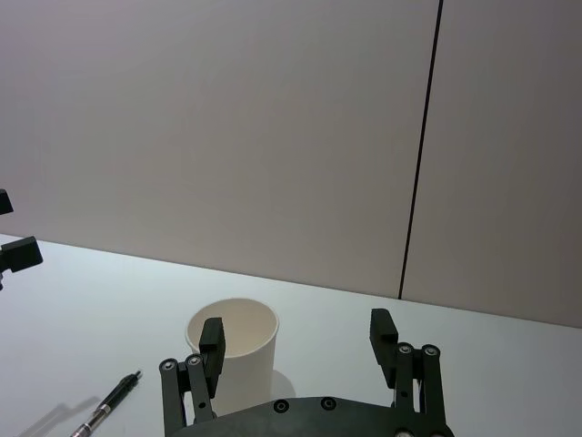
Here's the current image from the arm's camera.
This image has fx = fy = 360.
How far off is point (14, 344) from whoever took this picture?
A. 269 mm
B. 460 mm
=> B
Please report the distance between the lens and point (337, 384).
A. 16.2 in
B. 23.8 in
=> A
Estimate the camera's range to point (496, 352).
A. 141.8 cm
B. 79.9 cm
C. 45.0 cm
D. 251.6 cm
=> C
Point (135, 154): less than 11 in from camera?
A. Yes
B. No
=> B
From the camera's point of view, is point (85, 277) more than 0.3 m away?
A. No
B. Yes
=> B
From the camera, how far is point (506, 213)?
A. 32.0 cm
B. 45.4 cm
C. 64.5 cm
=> B
